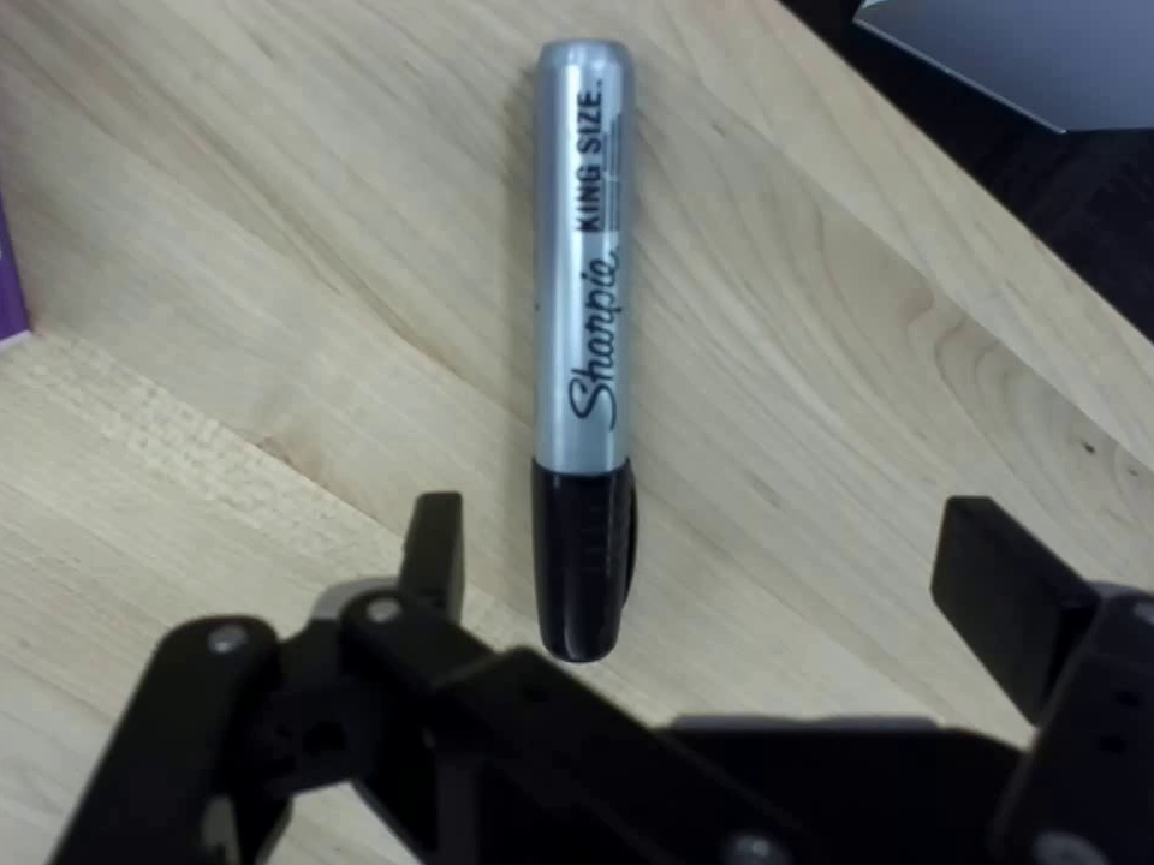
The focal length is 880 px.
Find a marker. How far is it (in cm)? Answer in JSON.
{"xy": [583, 476], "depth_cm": 19.7}
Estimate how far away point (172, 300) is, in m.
0.200
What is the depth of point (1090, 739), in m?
0.086
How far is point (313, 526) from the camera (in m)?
0.218
